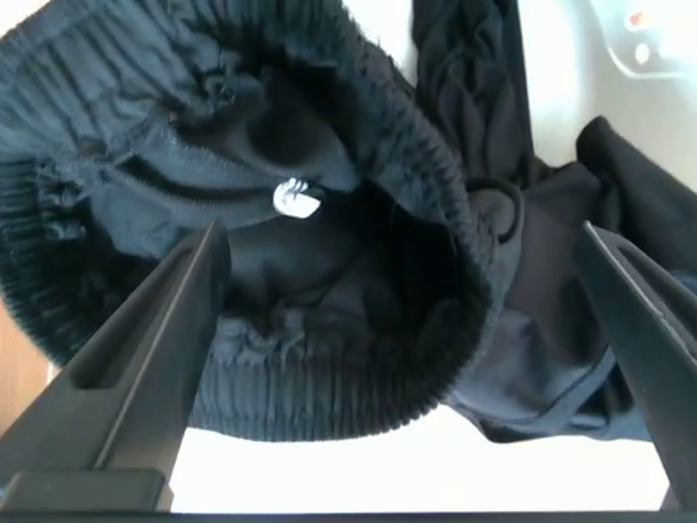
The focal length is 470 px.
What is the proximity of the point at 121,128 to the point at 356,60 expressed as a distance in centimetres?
8.2

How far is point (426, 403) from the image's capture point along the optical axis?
16.4 cm

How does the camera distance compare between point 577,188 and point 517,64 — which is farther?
point 517,64

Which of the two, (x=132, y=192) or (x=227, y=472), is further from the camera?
(x=227, y=472)

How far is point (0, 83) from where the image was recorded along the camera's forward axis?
0.161 metres

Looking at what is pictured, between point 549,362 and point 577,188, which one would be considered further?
point 577,188

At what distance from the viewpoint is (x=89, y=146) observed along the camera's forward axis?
0.165 metres

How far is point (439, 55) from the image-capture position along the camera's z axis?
438 mm

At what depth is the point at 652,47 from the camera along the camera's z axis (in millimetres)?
409

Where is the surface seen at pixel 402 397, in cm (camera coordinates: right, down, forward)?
(1.9, 4.8, 16.7)

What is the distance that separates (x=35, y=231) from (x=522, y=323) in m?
0.225

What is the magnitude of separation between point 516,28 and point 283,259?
0.383 metres

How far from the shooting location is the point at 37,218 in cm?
20.8

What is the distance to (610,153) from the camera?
34.3cm

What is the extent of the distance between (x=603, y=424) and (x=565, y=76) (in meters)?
0.376

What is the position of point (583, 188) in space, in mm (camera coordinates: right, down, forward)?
(161, -50, 316)

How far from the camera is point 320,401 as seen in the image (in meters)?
0.168

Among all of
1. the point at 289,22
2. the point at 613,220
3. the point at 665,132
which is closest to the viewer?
the point at 289,22

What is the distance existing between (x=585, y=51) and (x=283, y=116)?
1.388 ft

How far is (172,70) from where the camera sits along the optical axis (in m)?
0.154

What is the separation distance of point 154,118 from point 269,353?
8.9cm

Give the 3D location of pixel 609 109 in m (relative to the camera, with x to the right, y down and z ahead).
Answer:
(0.255, -0.148, 0.448)

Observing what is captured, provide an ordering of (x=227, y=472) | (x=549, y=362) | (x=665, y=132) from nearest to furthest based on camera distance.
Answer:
(x=549, y=362), (x=665, y=132), (x=227, y=472)
